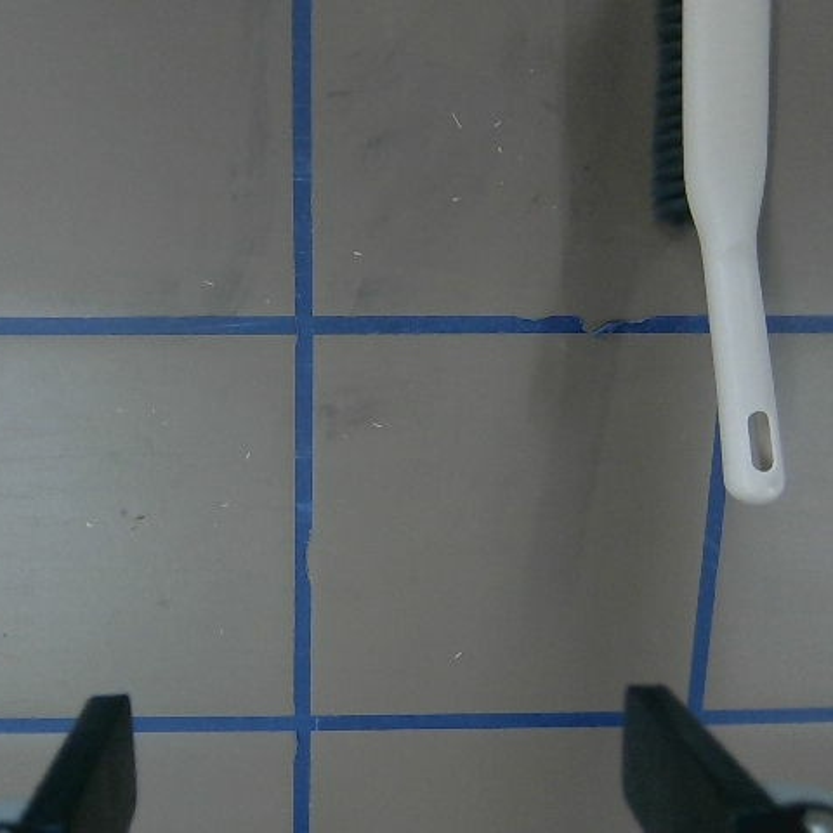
Q1. to point at the handle @ (747, 412) how must the gripper move in left right and up down
A1. right by 7.3 in; up by 1.5 in

Q2. How far must the jaws travel forward to reach the level of the handle @ (747, 412)?
A2. ~8.5 in

